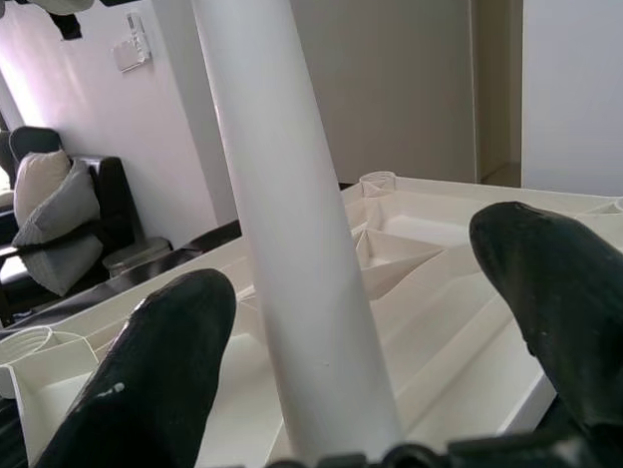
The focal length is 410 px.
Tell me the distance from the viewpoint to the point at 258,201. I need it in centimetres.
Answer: Roughly 11.7 cm.
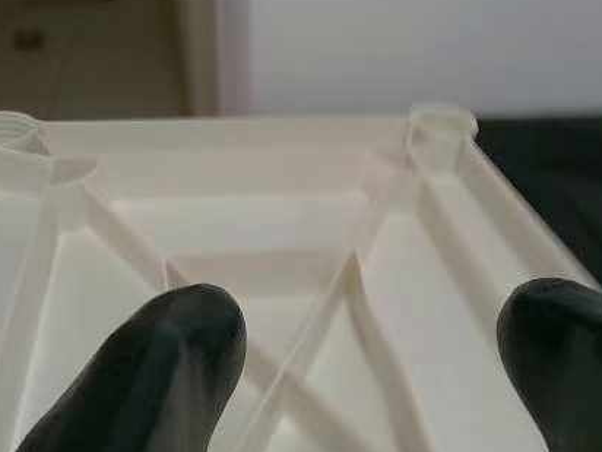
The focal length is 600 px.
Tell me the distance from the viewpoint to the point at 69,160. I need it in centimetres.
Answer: Roughly 37.5 cm.
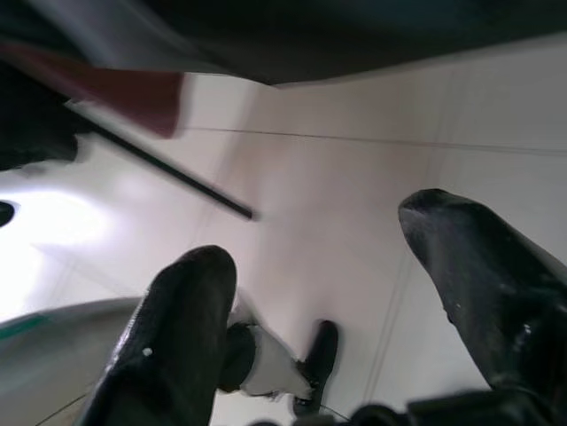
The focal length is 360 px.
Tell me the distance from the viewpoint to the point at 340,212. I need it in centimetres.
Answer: Roughly 83.5 cm.
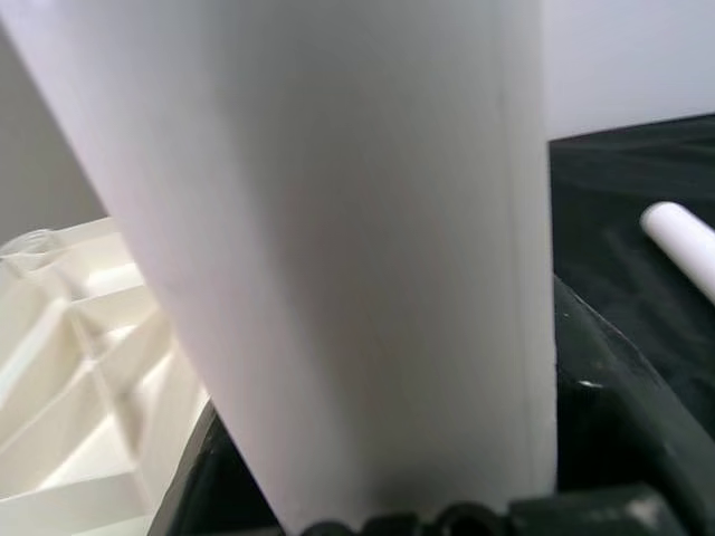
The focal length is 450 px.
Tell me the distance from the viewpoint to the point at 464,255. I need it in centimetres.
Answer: Roughly 5.3 cm.
